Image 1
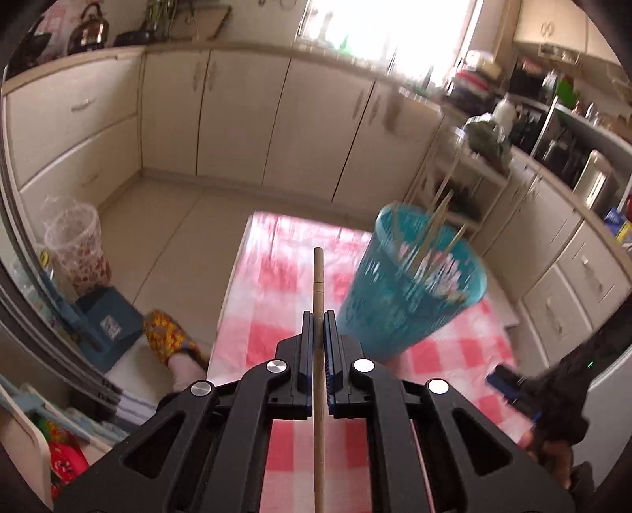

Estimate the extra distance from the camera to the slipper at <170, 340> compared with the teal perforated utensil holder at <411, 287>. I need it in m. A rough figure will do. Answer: 0.32
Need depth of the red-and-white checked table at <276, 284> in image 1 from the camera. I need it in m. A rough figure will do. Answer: 0.33
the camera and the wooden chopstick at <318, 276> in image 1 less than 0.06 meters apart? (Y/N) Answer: N.
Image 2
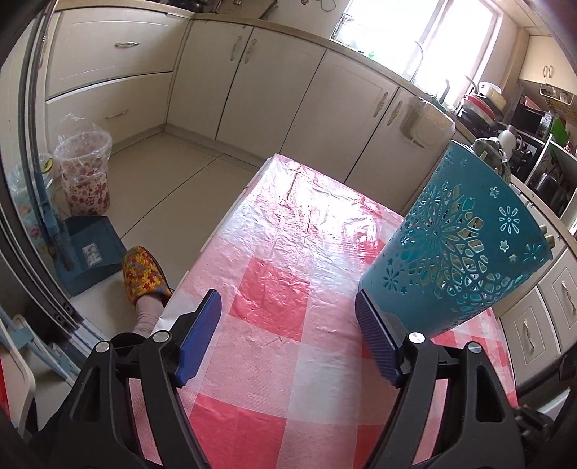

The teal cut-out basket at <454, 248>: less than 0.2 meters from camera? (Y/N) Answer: Y.
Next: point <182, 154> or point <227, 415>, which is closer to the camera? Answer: point <227, 415>
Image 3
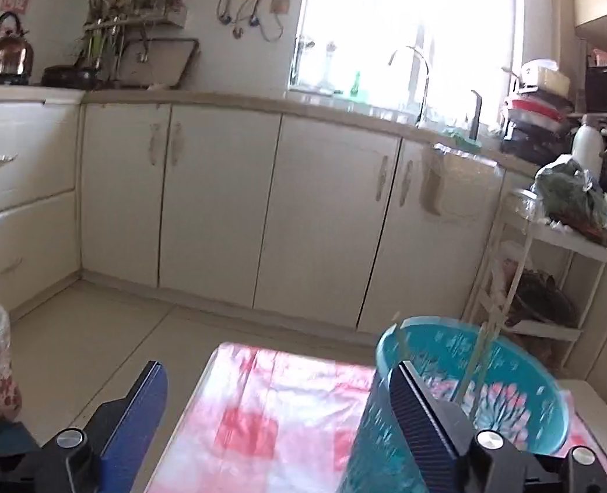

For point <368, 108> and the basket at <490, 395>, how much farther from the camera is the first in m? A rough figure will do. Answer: 1.33
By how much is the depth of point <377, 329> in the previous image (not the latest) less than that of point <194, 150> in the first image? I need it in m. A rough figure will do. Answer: 0.96
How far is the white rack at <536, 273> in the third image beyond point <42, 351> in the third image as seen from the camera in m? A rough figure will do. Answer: 0.19
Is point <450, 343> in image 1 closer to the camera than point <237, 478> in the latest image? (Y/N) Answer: N.
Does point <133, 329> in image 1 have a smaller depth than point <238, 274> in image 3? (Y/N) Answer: Y.
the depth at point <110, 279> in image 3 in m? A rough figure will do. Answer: 1.28
